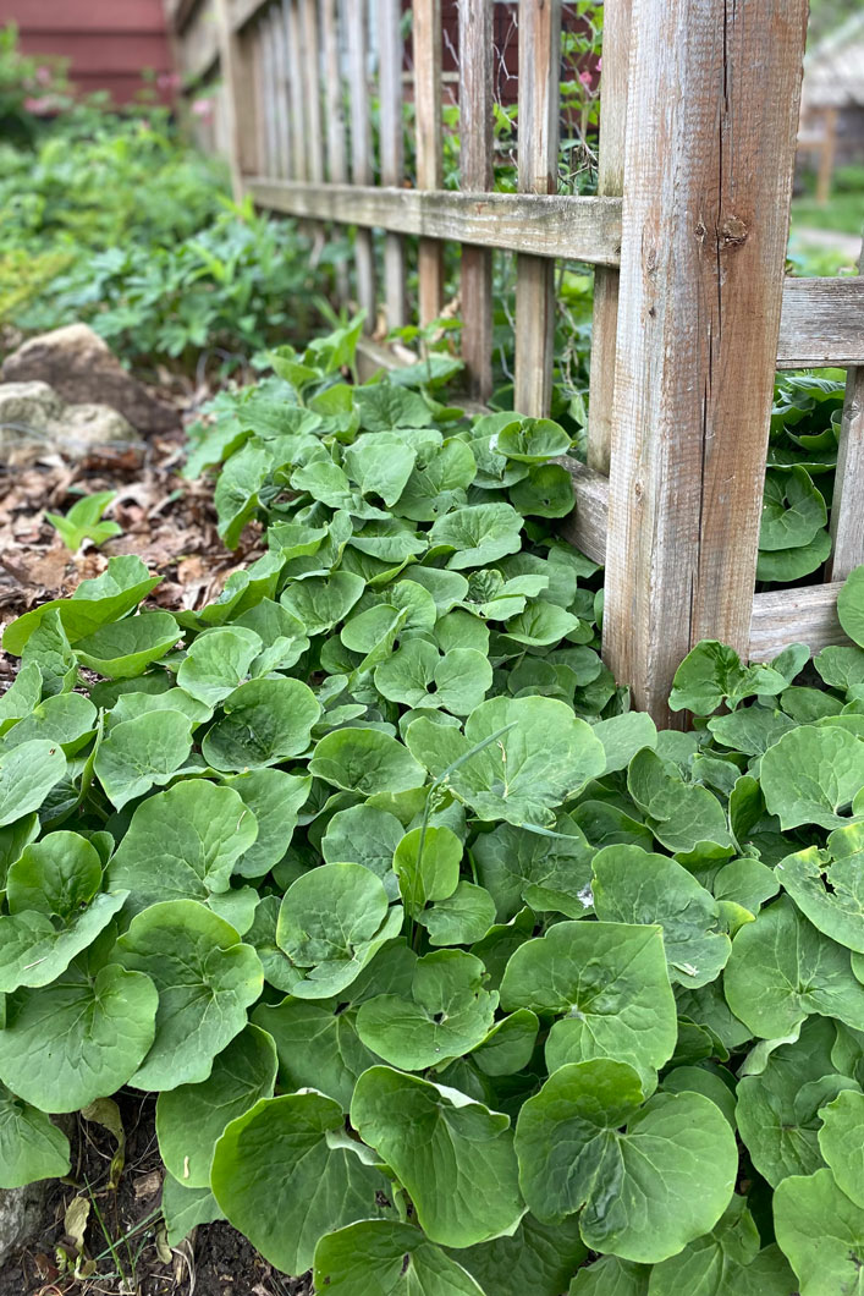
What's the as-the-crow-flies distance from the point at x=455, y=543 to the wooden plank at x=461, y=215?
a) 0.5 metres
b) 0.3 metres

a)

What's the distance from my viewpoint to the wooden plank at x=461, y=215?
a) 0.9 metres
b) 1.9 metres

b)

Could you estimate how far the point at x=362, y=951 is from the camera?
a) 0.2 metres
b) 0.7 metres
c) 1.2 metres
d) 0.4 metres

c)

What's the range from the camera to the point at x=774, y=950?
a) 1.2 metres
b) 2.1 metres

a)

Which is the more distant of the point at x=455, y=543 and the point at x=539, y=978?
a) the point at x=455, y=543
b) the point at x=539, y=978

a)

